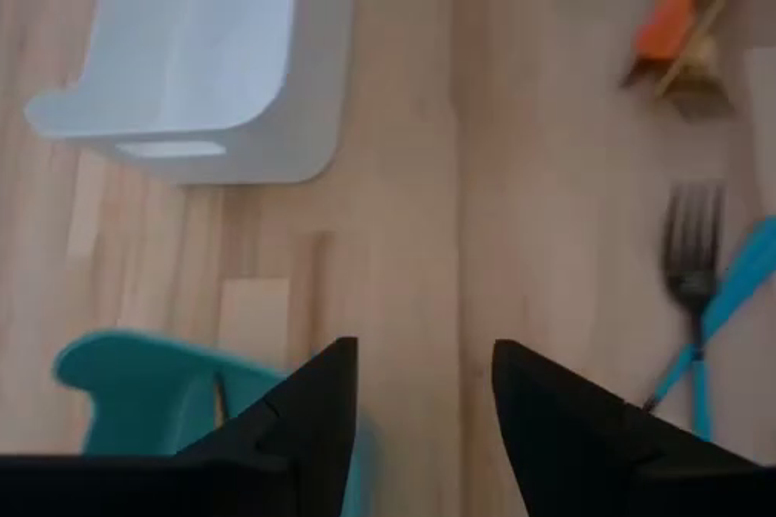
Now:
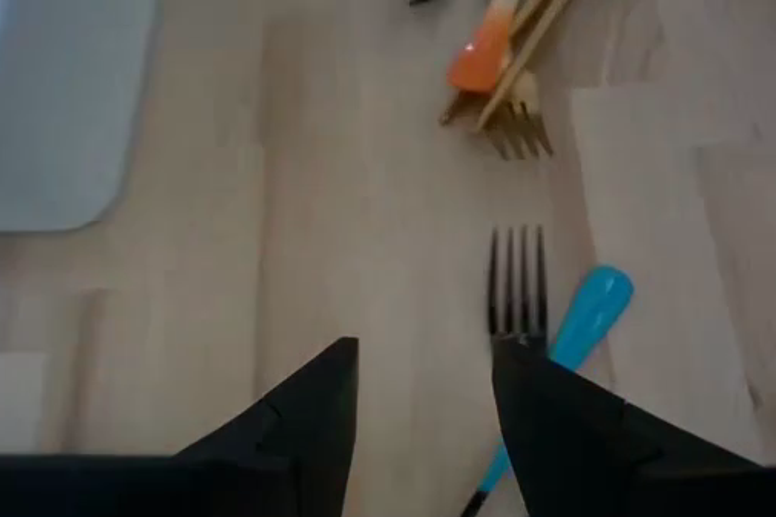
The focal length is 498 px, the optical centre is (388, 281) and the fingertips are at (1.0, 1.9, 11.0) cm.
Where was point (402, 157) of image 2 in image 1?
[584, 119]
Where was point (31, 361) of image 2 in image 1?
[276, 285]
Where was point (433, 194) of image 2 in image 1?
[614, 153]
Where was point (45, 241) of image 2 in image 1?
[279, 191]
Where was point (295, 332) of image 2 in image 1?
[490, 267]
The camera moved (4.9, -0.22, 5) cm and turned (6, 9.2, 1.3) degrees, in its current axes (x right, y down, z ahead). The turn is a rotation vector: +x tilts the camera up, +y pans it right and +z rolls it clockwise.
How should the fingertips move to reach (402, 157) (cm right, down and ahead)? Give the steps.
In image 1: (584, 119)
Lens distortion: small
Corrected for the turn = (584, 119) rotated by (-6, -9.2, -1.3) degrees = (490, 178)
Parallax in x = 490 - 402 = 88 px
Pixels from centre = 490 - 388 = 102 px
Depth = (focal length × move right - pixels from centre × move ahead) / parallax = (498 × 4.9 - 102 × 5) / 88 = (2440.2 - 510) / 88 = 1930.2 / 88 = 21.9 cm
Right of the camera = (x - centre x) × depth / focal length = (402 - 388) × 21.9 / 498 = 0.6 cm
Down from the camera = (y - centre y) × depth / focal length = (157 - 281) × 21.9 / 498 = -5.5 cm
Offset = (right, down, depth) - fingertips = (0.6, -5.5, 21.9) - (1.0, 1.9, 11.0) = (-0.4, -7.4, 10.9) cm
Between the fingers? no
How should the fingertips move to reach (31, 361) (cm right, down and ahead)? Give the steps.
In image 1: (276, 285)
Lens distortion: small
Corrected for the turn = (276, 285) rotated by (-6, -9.2, -1.3) degrees = (188, 343)
Parallax in x = 188 - 31 = 157 px
Pixels from centre = 188 - 388 = -200 px
Depth = (focal length × move right - pixels from centre × move ahead) / parallax = (498 × 4.9 - (-200) × 5) / 157 = (2440.2 - (-1000)) / 157 = 3440.2 / 157 = 21.9 cm
Right of the camera ≈ -15.9 cm
Down from the camera ≈ 3.6 cm
Offset = (right, down, depth) - fingertips = (-15.9, 3.6, 21.9) - (1.0, 1.9, 11.0) = (-16.9, 1.7, 10.9) cm
Between the fingers? no
